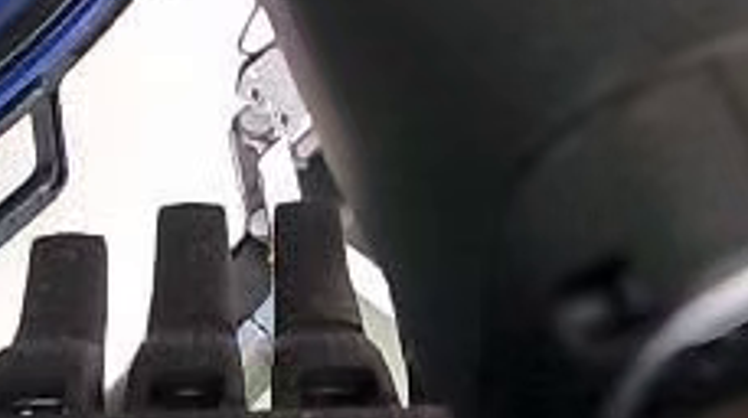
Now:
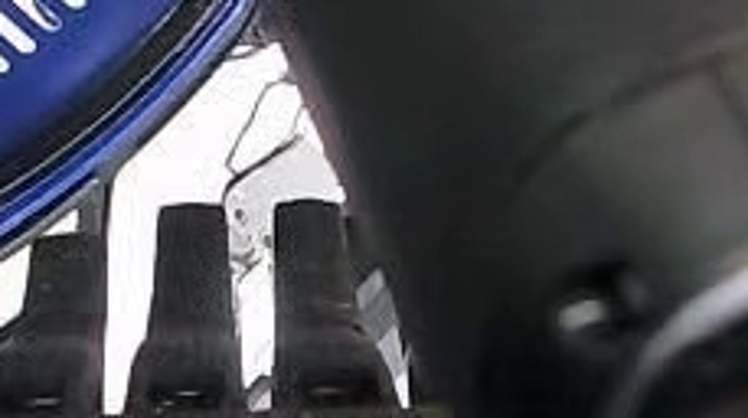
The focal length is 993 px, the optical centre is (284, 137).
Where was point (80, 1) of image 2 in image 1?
out of view
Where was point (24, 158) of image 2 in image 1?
out of view
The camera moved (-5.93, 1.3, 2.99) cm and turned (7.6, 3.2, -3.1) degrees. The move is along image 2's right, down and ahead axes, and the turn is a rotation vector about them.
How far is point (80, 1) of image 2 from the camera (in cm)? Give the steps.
In image 1: out of view, so can't triangulate
Depth ≈ 43.8 cm
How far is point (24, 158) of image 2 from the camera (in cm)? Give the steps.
In image 1: out of view, so can't triangulate
Depth ≈ 39.6 cm
